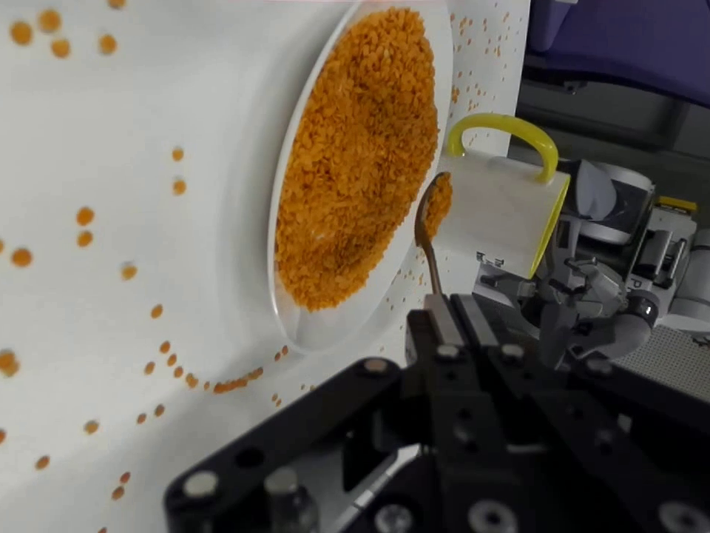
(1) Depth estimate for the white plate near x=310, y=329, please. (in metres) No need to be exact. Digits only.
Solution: 0.25
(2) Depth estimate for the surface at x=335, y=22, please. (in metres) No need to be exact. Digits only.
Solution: 0.20
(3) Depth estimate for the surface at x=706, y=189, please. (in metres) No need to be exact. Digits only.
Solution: 2.30
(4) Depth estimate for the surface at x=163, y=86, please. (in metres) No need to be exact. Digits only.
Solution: 0.14
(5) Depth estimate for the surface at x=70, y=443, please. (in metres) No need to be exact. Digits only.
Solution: 0.15
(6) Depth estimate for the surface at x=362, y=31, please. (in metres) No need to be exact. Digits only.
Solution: 0.21
